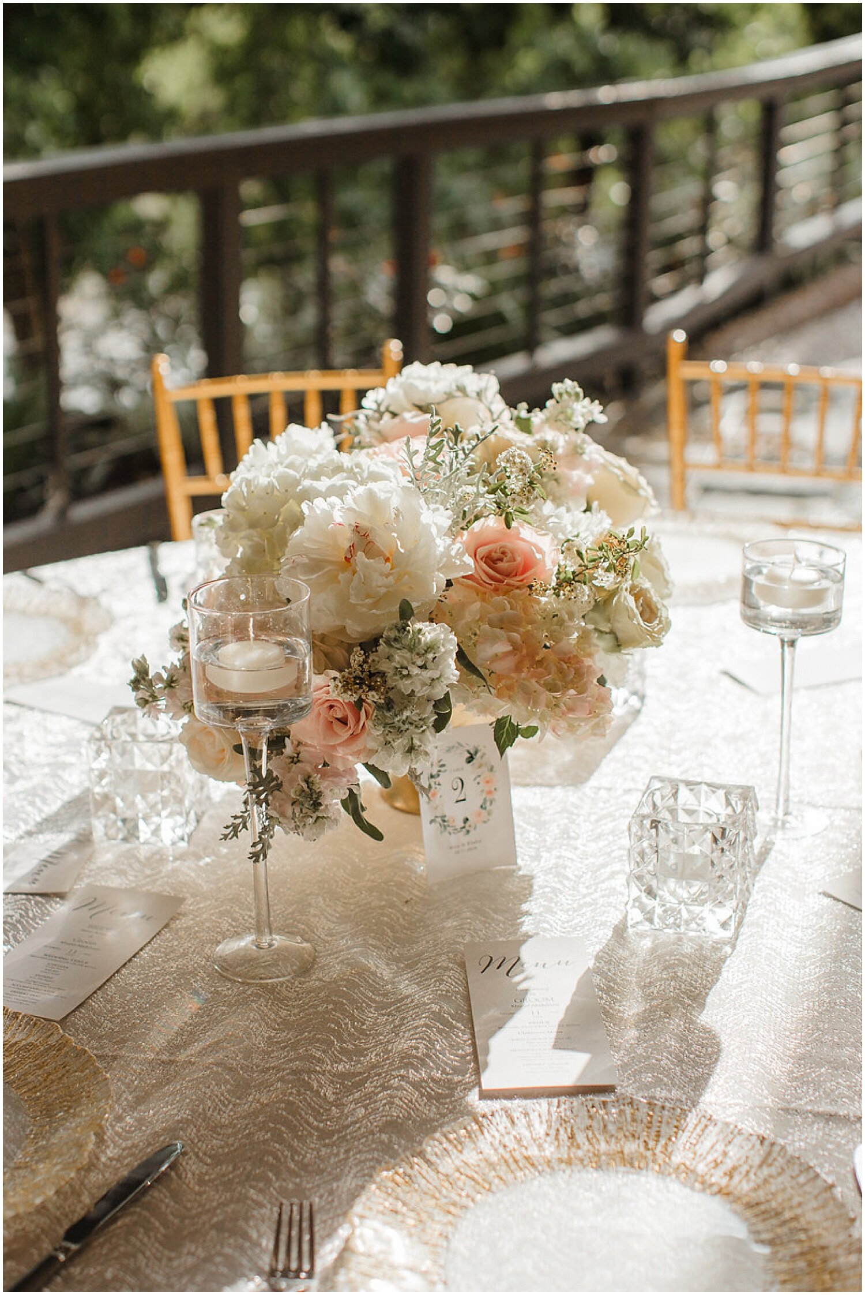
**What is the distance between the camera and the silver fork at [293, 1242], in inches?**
Somewhere near 50.7 inches.

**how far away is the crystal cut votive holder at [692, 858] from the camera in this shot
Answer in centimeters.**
Its depth is about 157.6 centimeters.

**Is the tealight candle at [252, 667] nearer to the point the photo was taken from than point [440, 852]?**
Yes

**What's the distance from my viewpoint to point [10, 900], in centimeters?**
Its depth is about 165.2 centimeters.

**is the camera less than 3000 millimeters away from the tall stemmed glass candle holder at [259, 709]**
Yes

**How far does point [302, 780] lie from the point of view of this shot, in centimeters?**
Roughly 146.9 centimeters.

